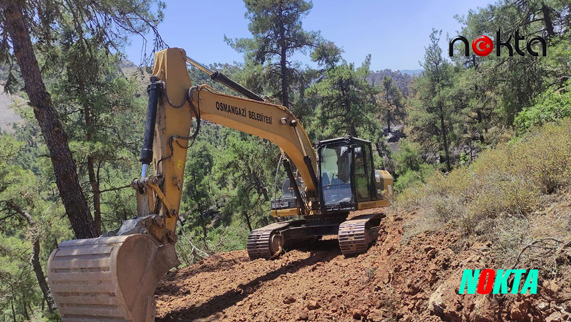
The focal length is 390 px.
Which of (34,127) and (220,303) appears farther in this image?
(34,127)

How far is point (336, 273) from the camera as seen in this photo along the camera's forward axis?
6287mm

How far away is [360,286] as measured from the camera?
5300 millimetres

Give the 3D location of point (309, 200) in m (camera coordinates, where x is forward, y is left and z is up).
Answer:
(8.56, -0.52, -0.87)

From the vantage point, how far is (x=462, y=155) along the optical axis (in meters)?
14.9

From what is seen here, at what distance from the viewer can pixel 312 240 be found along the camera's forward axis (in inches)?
376

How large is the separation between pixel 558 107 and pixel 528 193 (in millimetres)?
6858

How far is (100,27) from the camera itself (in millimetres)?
8463

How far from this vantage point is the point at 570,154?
440 cm

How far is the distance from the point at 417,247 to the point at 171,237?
3167 millimetres

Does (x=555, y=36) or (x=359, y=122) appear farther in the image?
(x=359, y=122)

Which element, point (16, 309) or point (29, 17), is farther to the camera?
point (16, 309)

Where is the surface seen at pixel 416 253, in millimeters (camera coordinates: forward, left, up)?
(4969, -1662, -1175)

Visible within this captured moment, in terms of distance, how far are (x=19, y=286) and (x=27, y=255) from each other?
185 centimetres

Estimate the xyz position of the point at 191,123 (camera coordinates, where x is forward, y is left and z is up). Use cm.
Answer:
(571, 139, 55)

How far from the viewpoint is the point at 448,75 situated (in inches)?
1104

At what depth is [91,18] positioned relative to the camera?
8.33 meters

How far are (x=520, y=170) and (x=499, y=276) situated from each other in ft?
6.54

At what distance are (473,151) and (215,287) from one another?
2834 cm

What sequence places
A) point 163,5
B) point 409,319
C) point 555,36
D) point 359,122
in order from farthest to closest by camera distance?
point 359,122 > point 555,36 > point 163,5 > point 409,319

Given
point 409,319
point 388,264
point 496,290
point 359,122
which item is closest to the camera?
point 496,290

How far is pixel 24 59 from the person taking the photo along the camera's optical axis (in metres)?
7.27

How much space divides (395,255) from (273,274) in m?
2.26
